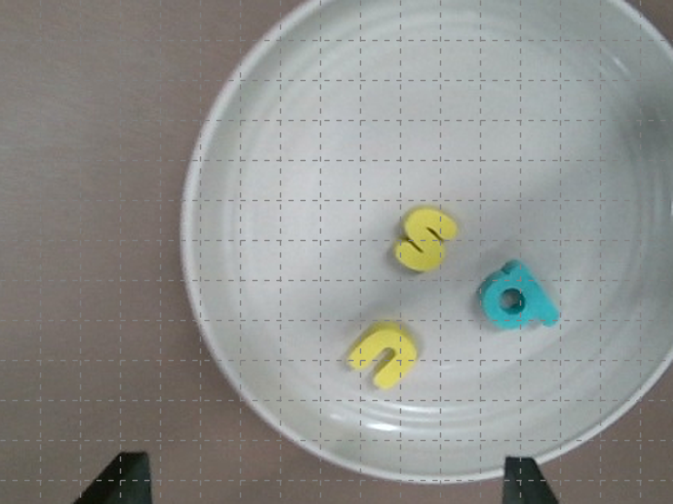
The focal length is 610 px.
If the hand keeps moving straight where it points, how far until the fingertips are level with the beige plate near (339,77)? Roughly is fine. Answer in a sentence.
I'd say 7 cm.
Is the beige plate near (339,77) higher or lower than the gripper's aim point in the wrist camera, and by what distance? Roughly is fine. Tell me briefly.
Estimate: 11 cm up.
